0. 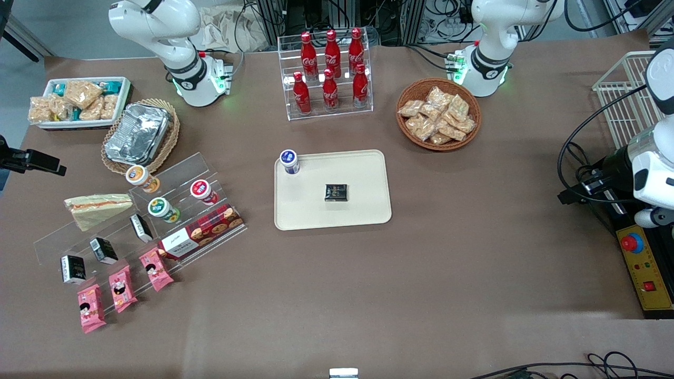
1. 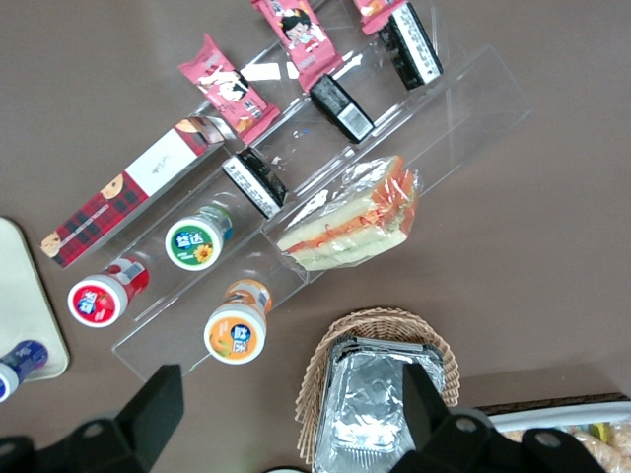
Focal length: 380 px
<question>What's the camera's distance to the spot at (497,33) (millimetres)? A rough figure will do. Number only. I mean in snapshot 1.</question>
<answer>490</answer>
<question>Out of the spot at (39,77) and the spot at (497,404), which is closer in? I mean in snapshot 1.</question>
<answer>spot at (39,77)</answer>
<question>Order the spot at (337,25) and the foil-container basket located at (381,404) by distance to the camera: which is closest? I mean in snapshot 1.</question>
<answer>spot at (337,25)</answer>
